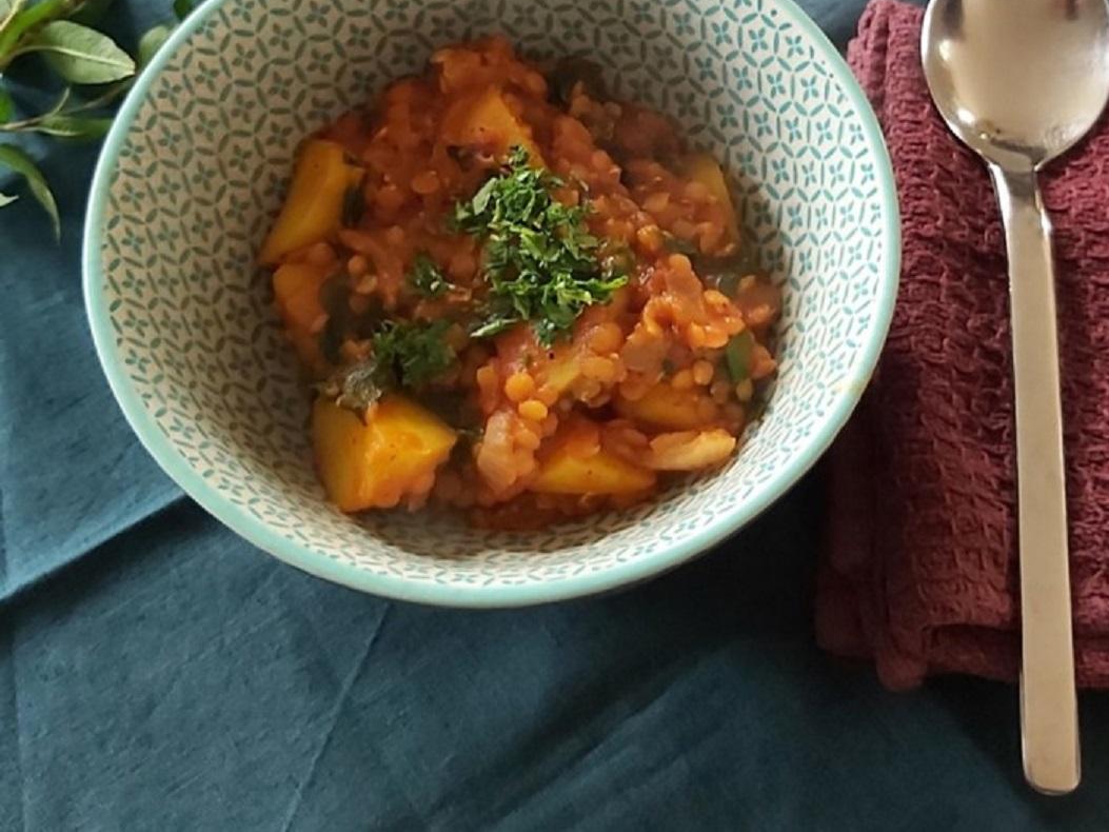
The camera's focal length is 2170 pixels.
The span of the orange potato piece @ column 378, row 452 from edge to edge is 2.6 cm.
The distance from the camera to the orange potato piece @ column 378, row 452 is 41.7 cm.
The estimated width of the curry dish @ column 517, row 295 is 10.3 cm.
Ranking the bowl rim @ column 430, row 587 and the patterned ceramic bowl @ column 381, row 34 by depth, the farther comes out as the patterned ceramic bowl.
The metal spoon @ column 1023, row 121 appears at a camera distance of 48.2 cm.
